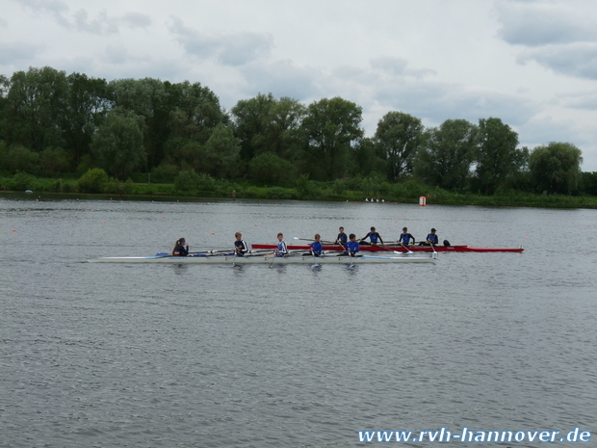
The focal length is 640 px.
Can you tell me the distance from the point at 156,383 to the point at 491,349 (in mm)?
8105

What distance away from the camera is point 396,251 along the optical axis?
31.5m

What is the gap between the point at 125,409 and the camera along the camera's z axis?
11266mm

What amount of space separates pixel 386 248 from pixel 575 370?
701 inches

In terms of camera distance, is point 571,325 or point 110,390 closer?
point 110,390

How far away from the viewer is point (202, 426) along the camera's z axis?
35.5 ft

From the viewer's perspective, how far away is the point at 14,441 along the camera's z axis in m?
10.0

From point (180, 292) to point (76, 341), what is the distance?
651 cm

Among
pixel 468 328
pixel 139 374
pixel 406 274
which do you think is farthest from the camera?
pixel 406 274

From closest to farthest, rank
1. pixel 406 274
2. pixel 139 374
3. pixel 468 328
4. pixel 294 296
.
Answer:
pixel 139 374 < pixel 468 328 < pixel 294 296 < pixel 406 274

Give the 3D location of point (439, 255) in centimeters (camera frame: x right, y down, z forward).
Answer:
(733, 165, 3316)

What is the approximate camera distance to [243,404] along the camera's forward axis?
11734 mm

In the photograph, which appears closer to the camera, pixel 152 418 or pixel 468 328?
pixel 152 418

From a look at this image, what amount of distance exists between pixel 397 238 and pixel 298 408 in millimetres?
33300

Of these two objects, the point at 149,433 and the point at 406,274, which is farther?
the point at 406,274

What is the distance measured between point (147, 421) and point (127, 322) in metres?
6.50

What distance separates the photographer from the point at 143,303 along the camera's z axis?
1933cm

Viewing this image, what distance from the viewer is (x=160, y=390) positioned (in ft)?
40.1

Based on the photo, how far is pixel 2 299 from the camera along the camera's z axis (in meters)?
19.2

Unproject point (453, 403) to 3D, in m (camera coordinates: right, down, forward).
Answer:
(2.93, 3.39, 12.09)

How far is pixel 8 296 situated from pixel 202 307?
6111 mm

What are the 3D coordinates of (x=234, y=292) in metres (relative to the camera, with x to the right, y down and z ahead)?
(-2.17, 2.32, 21.66)

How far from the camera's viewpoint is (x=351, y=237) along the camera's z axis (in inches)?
1117
